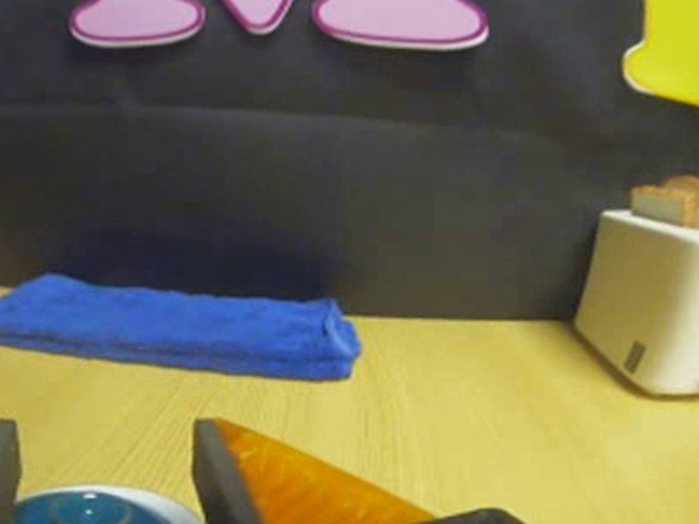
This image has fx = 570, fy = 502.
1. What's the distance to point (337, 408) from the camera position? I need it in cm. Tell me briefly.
37.9 centimeters, roughly.
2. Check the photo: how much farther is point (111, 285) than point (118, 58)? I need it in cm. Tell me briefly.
Around 9.1 centimeters deeper.
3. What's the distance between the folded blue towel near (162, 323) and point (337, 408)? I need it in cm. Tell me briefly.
Around 17.5 centimeters, point to point.
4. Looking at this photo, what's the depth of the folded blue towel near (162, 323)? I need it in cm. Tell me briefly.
44.5 centimeters from the camera.
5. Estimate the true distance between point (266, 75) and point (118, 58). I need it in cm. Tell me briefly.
I'd say 13.4 centimeters.
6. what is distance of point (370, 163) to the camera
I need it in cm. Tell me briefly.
The depth is 48.9 centimeters.
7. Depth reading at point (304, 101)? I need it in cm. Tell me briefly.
I'd say 46.2 centimeters.
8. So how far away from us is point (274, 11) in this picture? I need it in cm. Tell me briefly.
Estimated at 42.8 centimeters.
